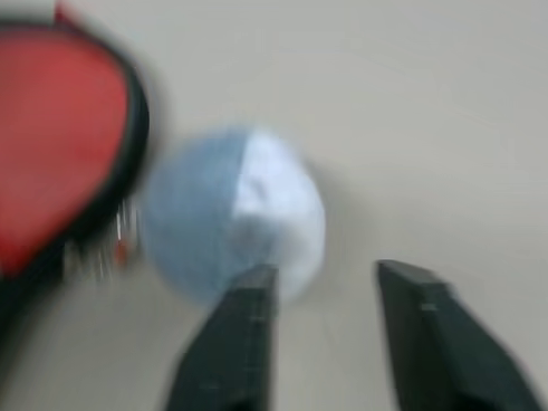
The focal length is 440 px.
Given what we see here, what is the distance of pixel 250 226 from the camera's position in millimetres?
141

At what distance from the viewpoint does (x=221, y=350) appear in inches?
2.57

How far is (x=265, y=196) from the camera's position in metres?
0.143

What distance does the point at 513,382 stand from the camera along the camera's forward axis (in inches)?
2.46

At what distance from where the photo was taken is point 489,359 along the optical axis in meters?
0.065

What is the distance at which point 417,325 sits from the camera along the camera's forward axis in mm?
76

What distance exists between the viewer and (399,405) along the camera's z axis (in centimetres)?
8.2

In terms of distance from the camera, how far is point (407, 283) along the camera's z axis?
0.083m
